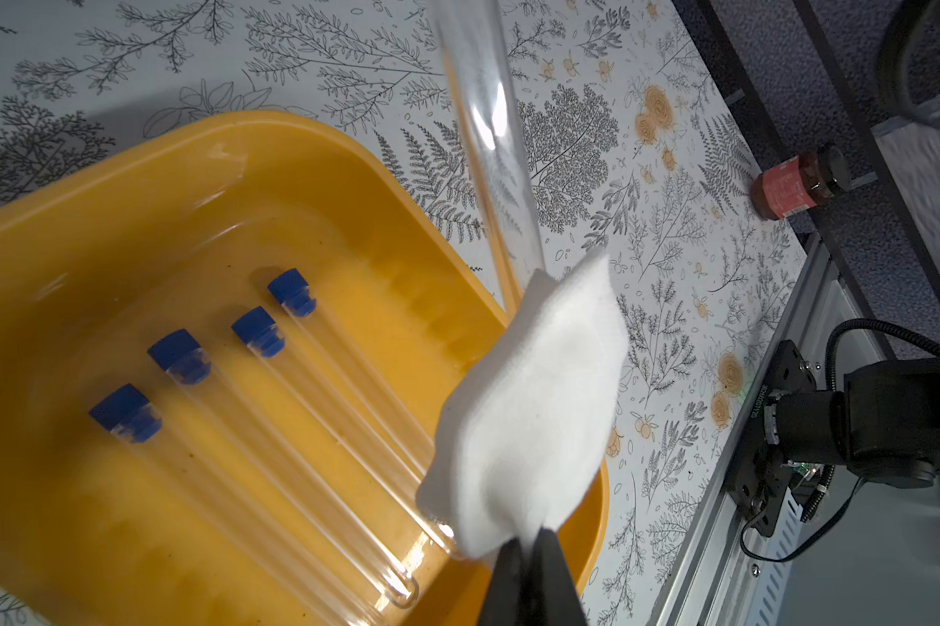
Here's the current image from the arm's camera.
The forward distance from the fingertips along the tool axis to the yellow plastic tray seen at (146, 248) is 0.10 metres.
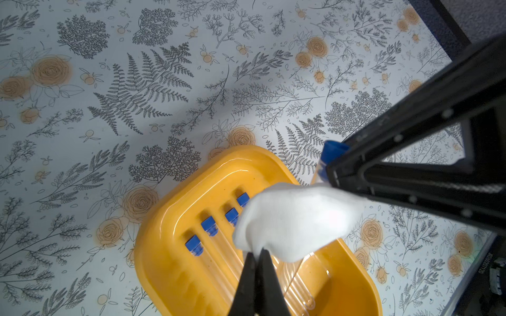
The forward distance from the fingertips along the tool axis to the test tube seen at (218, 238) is 0.09 metres.
